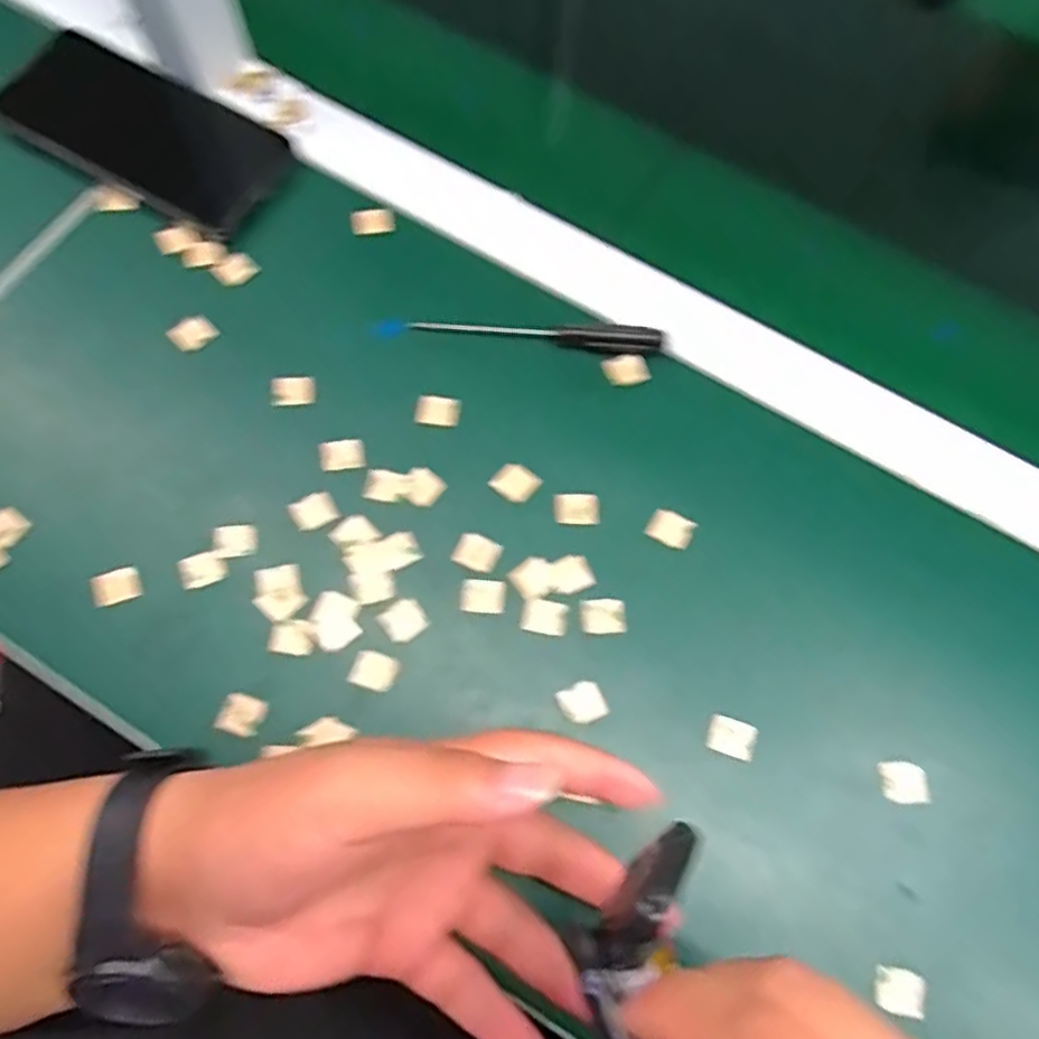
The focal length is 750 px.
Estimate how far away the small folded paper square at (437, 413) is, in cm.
38.4
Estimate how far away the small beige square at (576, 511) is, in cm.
36.8
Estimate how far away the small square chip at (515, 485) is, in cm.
37.3
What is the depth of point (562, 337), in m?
0.388
